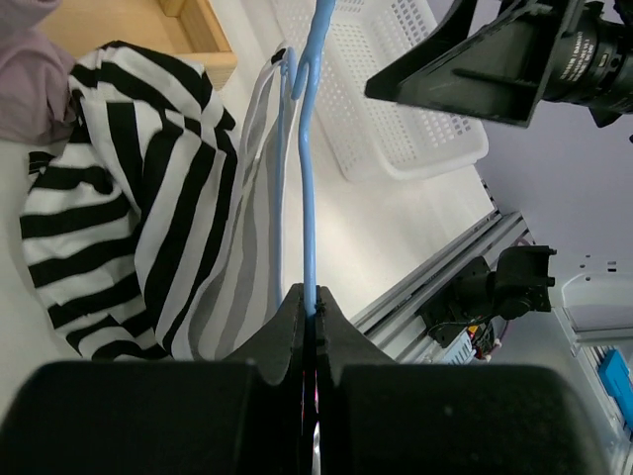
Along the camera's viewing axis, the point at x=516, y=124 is 23.5cm out.
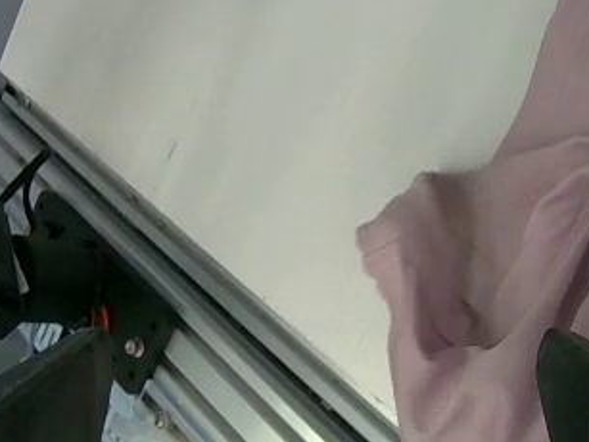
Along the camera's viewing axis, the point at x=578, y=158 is 33.1cm out.
